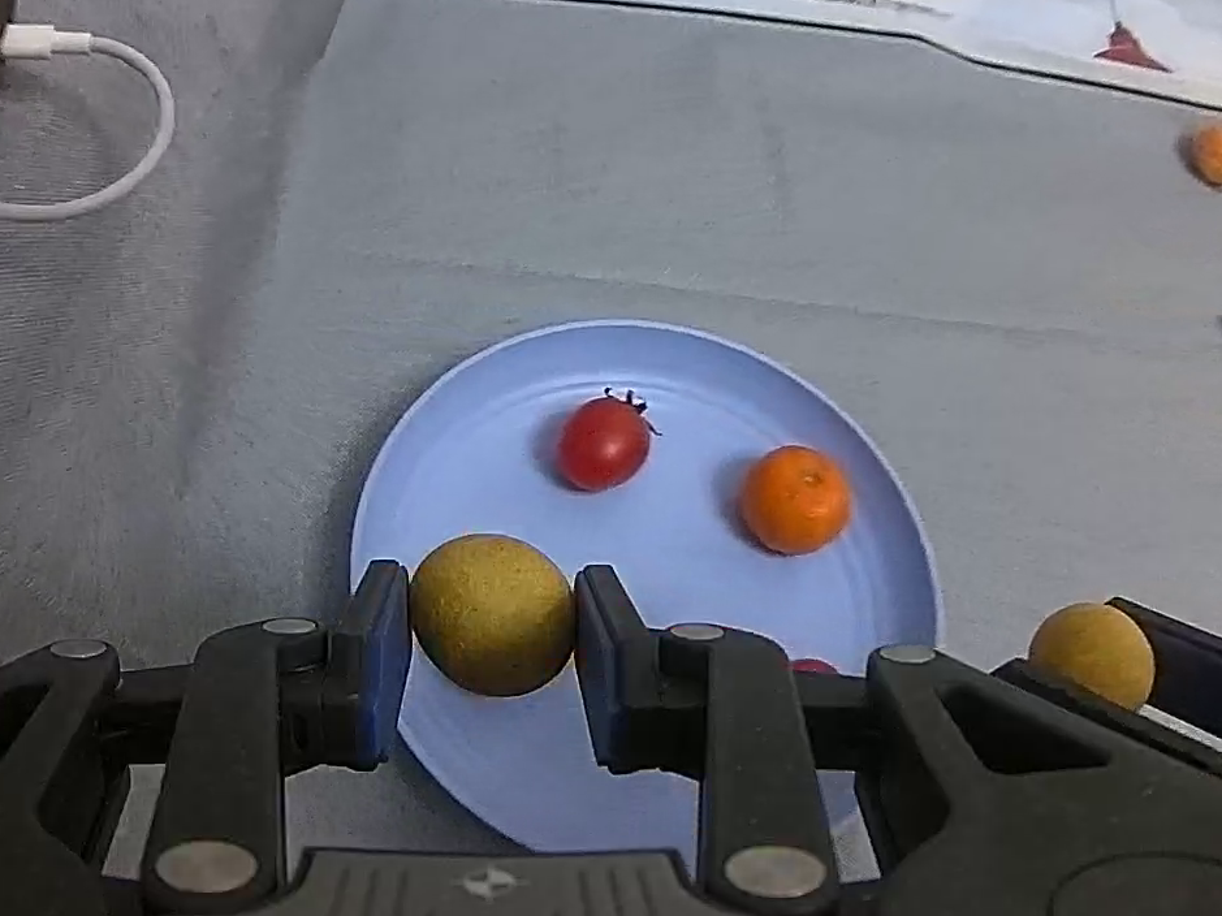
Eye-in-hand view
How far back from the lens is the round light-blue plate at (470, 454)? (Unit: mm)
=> 334mm
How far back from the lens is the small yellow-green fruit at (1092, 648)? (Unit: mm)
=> 149mm
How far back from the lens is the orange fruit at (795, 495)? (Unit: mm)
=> 320mm
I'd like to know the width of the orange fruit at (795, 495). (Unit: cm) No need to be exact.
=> 4cm
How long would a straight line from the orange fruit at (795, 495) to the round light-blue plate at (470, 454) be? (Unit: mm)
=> 114mm
